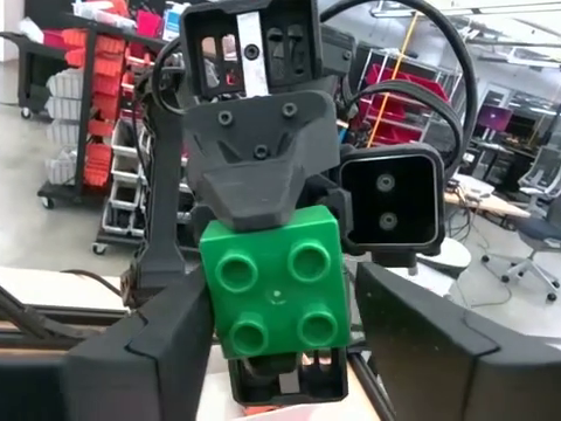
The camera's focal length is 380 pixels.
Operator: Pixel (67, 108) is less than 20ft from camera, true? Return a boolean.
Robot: true
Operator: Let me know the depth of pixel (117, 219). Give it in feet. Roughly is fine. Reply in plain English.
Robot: I'd estimate 7ft.
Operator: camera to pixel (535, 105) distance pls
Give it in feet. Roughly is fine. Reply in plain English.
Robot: Roughly 16ft from the viewpoint.
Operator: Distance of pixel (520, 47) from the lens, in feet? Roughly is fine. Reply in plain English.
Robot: Approximately 16ft.
